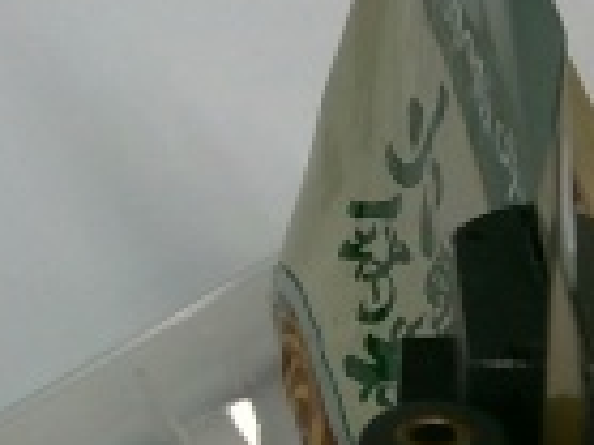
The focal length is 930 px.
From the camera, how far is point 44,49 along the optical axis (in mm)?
323

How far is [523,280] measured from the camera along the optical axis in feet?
0.294

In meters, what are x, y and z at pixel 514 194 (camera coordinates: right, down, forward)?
(0.025, -0.003, 0.102)

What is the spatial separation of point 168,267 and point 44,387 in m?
0.049

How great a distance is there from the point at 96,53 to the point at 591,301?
10.40 inches

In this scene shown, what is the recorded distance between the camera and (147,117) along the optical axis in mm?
315

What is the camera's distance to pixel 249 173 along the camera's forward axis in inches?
12.14

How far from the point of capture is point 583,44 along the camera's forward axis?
33.7 centimetres

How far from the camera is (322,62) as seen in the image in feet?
1.073

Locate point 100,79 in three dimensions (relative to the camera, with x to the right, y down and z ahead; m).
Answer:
(-0.062, -0.047, 0.319)

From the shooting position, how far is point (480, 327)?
0.272 ft

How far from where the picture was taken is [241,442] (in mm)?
272

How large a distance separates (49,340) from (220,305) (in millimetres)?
62

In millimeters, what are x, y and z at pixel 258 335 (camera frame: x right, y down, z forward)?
(-10, 32, 271)

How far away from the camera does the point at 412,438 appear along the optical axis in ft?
0.236
